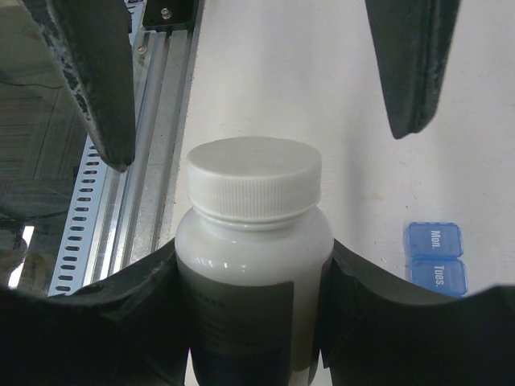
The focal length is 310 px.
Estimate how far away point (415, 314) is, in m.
0.05
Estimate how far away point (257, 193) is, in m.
0.07
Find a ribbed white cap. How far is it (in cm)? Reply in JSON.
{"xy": [244, 178], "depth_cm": 7.4}
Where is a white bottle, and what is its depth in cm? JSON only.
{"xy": [254, 237], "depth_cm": 8.2}
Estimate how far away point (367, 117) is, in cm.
31.4
